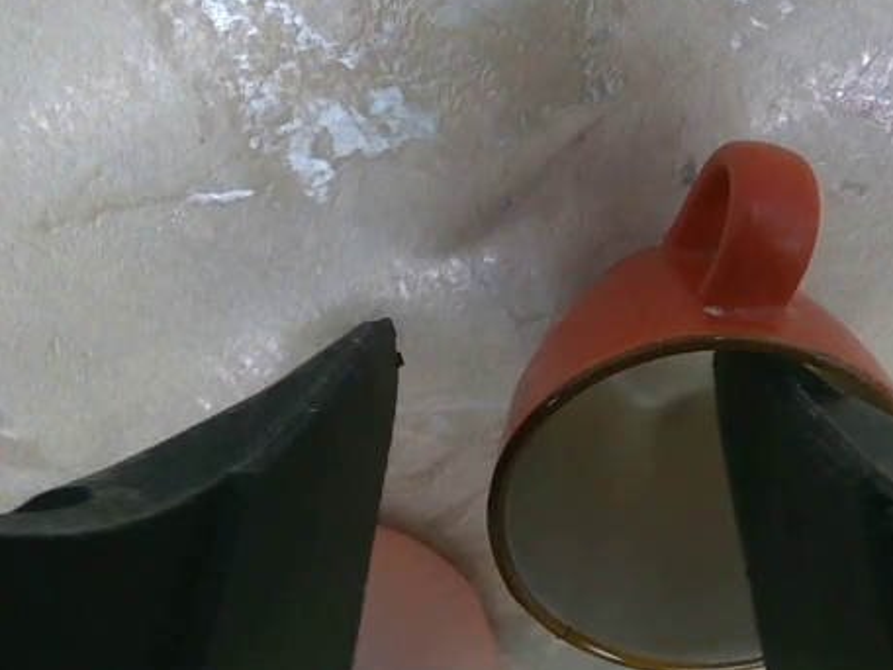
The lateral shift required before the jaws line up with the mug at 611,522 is 1.0 centimeters right.
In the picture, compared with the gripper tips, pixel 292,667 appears lower.
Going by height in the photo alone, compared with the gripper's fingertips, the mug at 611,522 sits lower.
